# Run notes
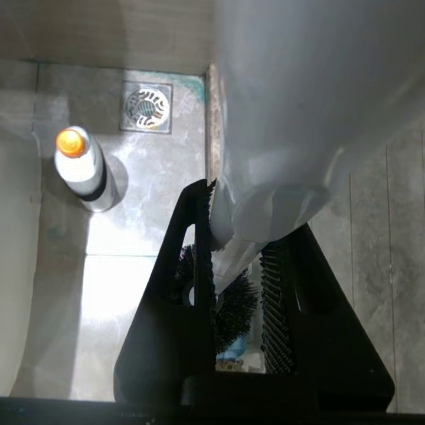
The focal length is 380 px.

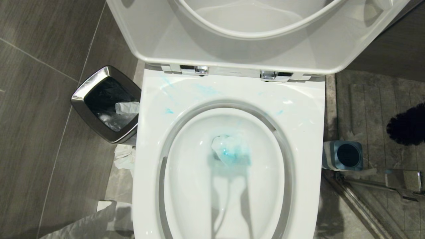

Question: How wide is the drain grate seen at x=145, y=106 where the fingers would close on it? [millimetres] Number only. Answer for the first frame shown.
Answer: 97

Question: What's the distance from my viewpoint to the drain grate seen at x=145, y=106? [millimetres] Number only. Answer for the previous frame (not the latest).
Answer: 756

